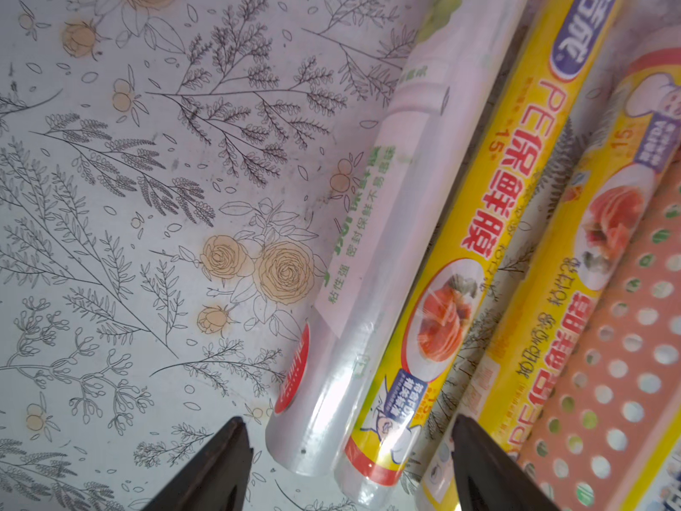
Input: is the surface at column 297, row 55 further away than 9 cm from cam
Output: Yes.
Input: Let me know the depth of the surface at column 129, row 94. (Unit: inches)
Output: About 7.1 in.
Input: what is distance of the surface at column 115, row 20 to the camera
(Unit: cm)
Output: About 17.8 cm.
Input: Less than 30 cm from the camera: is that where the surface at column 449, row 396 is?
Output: Yes.
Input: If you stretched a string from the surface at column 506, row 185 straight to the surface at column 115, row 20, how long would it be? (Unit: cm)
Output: About 23.9 cm.
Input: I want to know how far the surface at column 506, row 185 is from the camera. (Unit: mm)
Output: About 145 mm.
